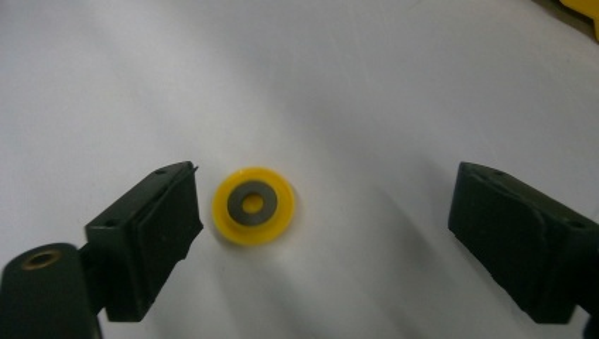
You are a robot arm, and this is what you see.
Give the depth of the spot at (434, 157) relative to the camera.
roughly 5 inches
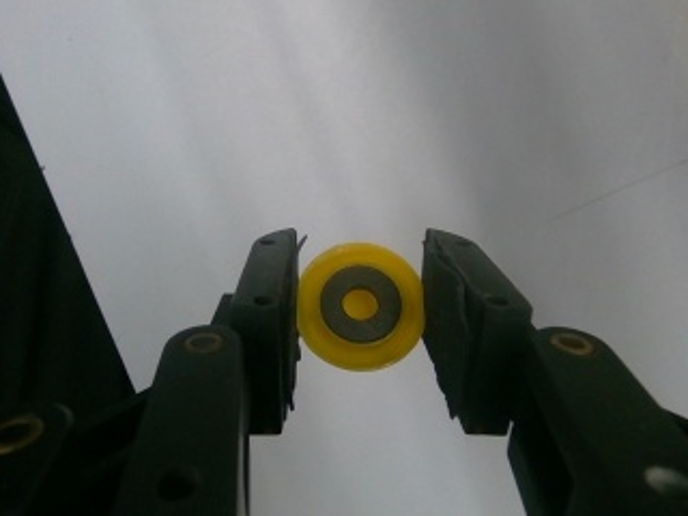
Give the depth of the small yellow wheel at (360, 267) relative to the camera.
roughly 4 inches
